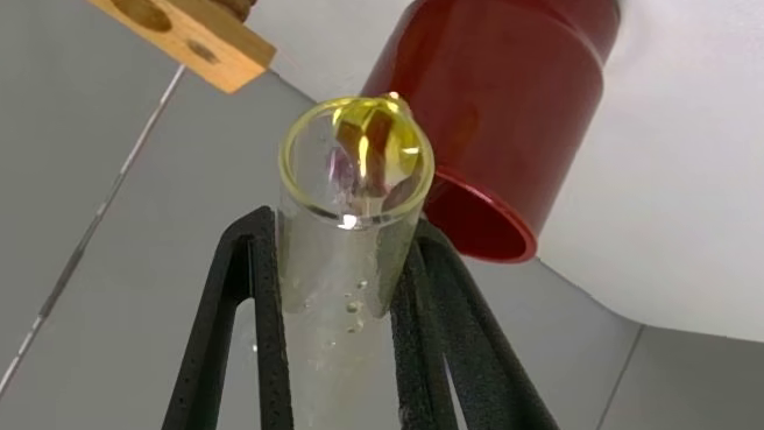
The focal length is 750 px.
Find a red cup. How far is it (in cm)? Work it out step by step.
Location: (499, 44)
Edges: (383, 51), (582, 133)
Size in the image = √((582 − 383)² + (133 − 51)²) = 215 px
True size ≈ 7.3 cm
Depth = focal length × true size / size in the image = 750 × 7.3 / 215 = 25.5 cm
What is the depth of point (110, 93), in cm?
43.4
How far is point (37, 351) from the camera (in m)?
0.429
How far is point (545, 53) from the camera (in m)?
0.242
